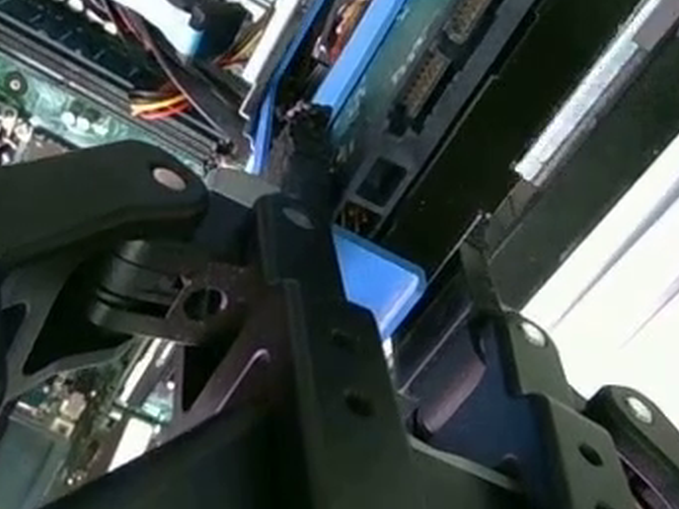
Input: depth check: the spot at column 449, row 369 beyond the spot at column 115, row 273? Yes or no?
Output: Yes.
Input: Estimate the true distance between the spot at column 115, row 273 and the spot at column 640, row 87. Use mm. Answer in a sentence.
Output: The distance separating the spot at column 115, row 273 and the spot at column 640, row 87 is roughly 149 mm.
Input: From the camera's point of view, which is nearer: the spot at column 640, row 87 or the spot at column 551, row 500? Answer in a sentence.
Output: Between the spot at column 551, row 500 and the spot at column 640, row 87, the nearer to the camera turns out to be the spot at column 551, row 500.
Input: Tell me the depth offset from the spot at column 249, row 508 to the spot at column 178, row 93. Use mm. Answer in a sentence.
Output: The range offset of the spot at column 178, row 93 beyond the spot at column 249, row 508 is 237 mm.
